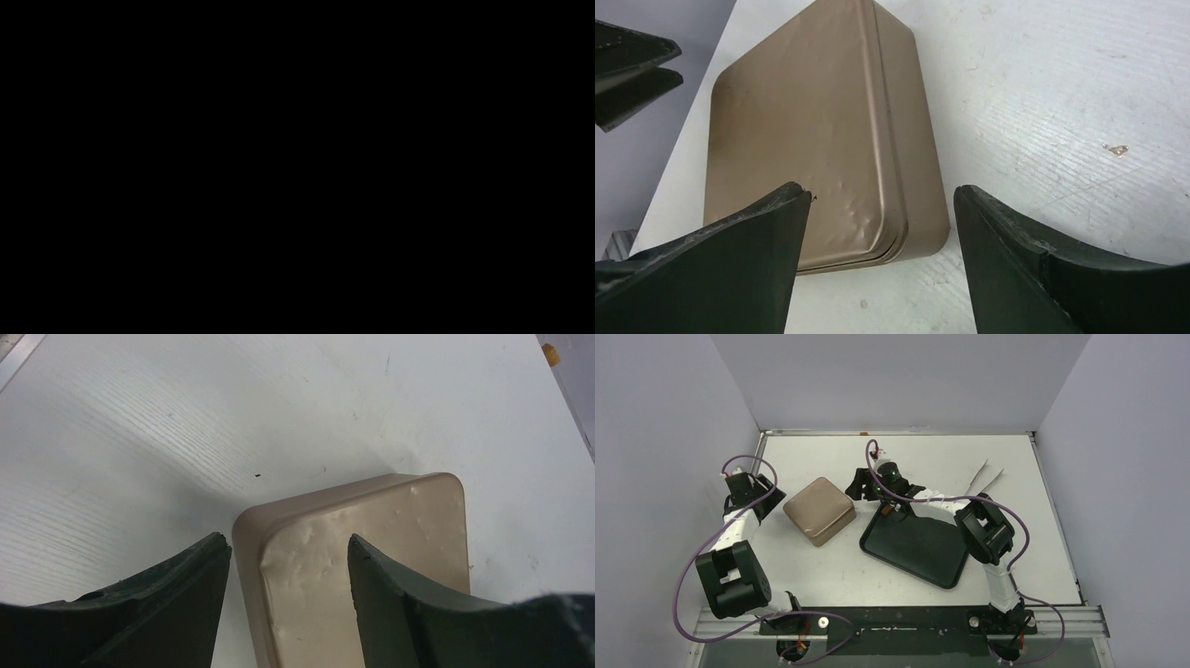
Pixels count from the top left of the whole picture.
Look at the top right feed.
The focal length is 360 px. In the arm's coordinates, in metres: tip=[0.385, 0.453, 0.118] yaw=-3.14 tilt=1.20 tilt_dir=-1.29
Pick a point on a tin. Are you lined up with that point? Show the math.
Tin: pixel (813, 140)
Going straight down, the gripper lands at: (972, 206)
Error right in the image ≈ -0.075 m
Error up in the image ≈ 0.040 m
Image right, in the arm's axes = (cos(yaw), sin(yaw)) = (cos(-3.14), sin(-3.14)) = (-1.000, -0.002)
Image up, in the arm's axes = (-sin(yaw), cos(yaw)) = (0.002, -1.000)
Move = error right * image right + error up * image up = -0.075 * (-1.000, -0.002) + 0.040 * (0.002, -1.000) = (0.075, -0.040) m
Goal = tip + move = (0.385, 0.453) + (0.075, -0.040) = (0.460, 0.413) m
Distance to move = sqrt(0.075^2 + (-0.040)^2) = 0.085 m
Lined up (within 0.02 m)? 0.085 >= 0.02, so no
